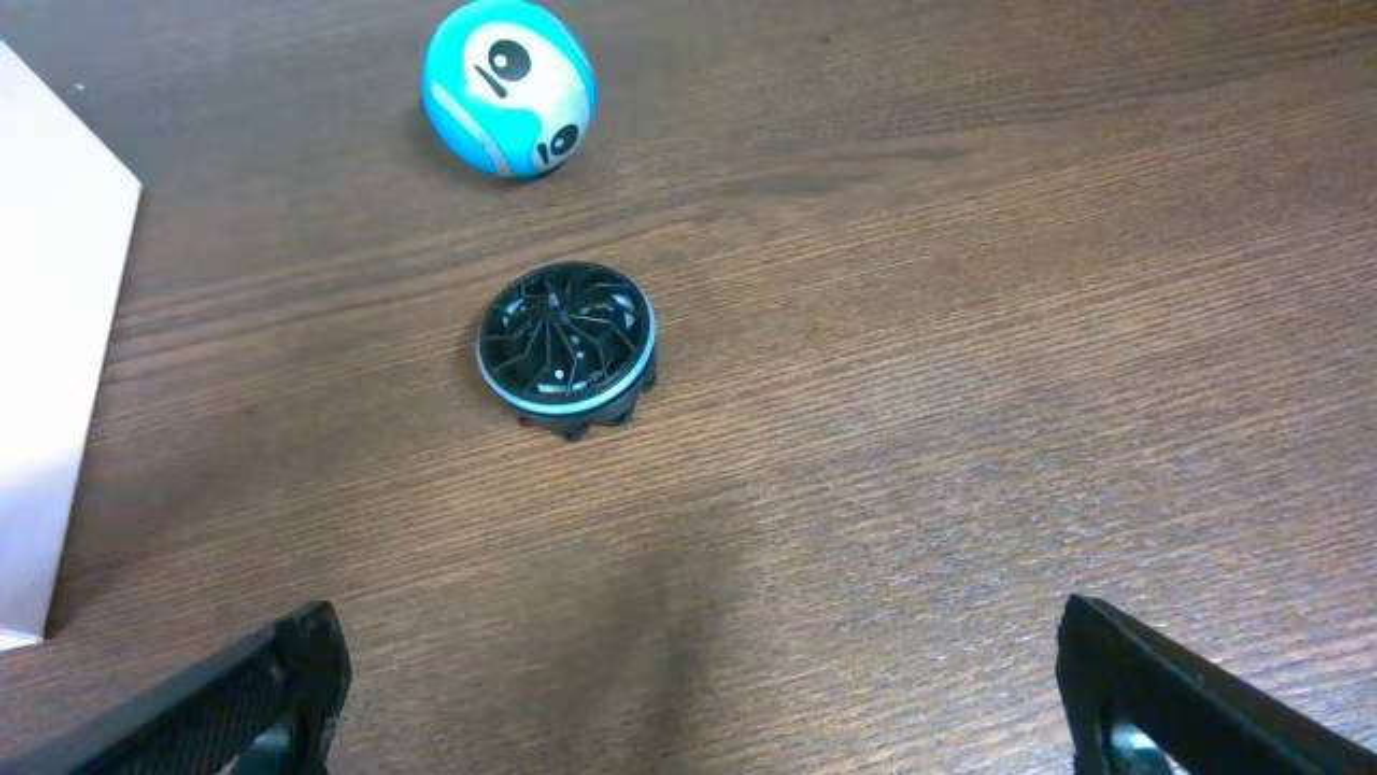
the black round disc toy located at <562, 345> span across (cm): 5.3
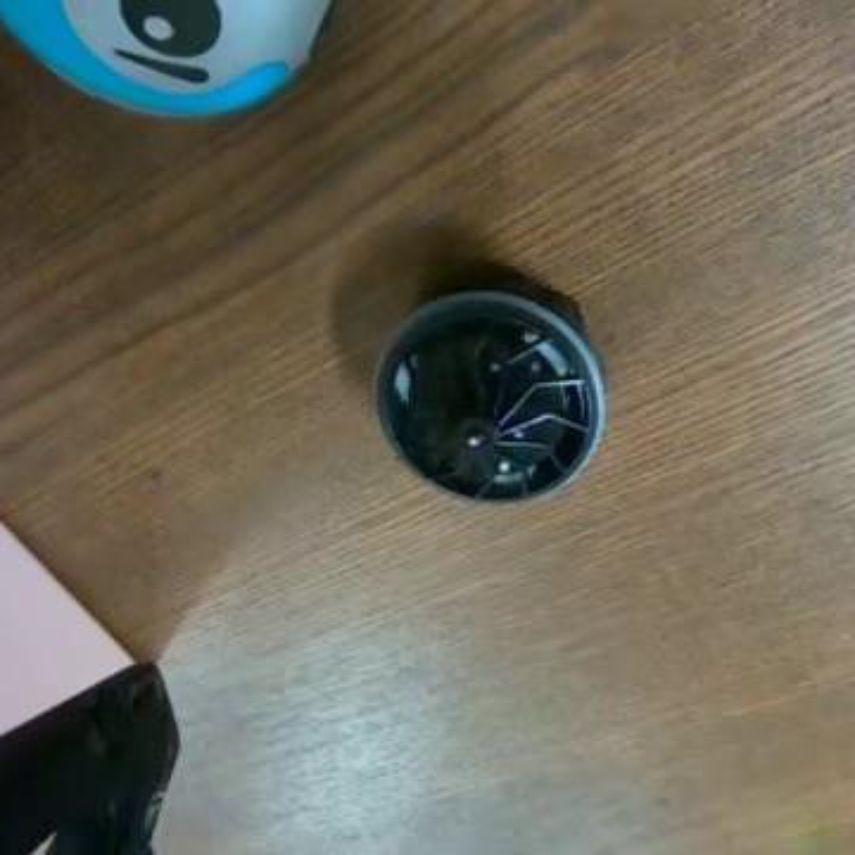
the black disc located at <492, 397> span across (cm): 5.1
